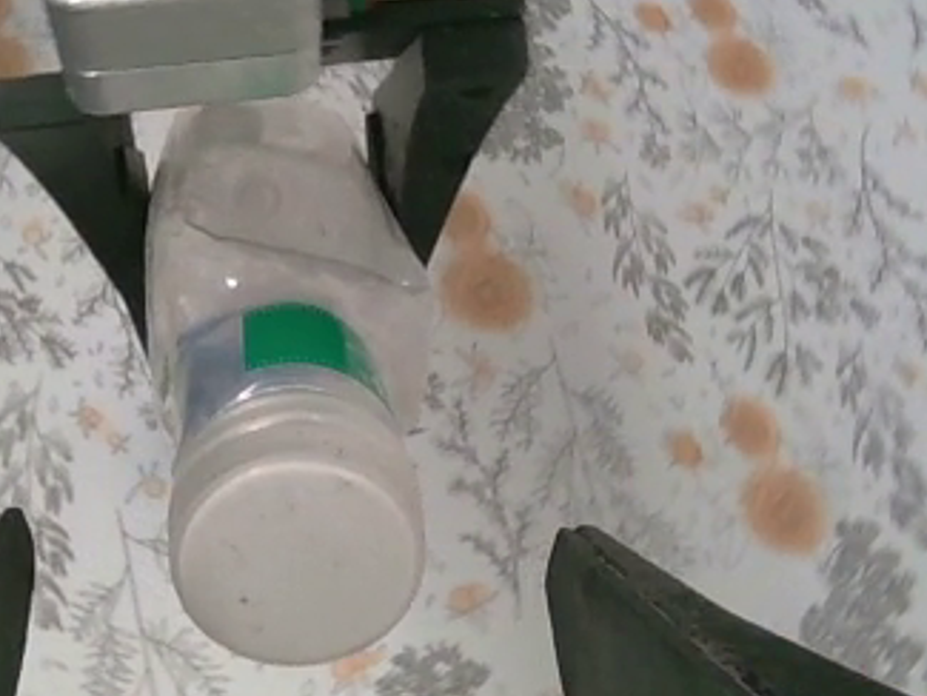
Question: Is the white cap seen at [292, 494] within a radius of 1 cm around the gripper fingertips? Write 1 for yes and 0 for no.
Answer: 0

